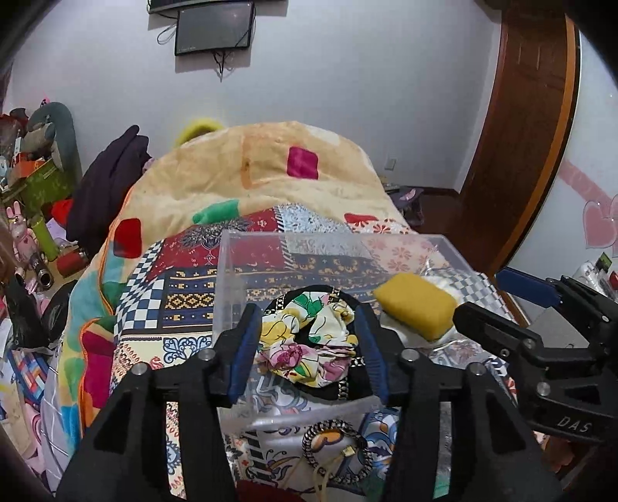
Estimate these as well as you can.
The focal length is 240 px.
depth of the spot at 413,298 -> 6.5 in.
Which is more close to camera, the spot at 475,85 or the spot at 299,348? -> The spot at 299,348.
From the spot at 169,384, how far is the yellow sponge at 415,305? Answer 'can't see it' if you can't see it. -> 6.3 in.
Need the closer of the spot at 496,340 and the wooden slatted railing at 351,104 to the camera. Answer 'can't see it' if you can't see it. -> can't see it
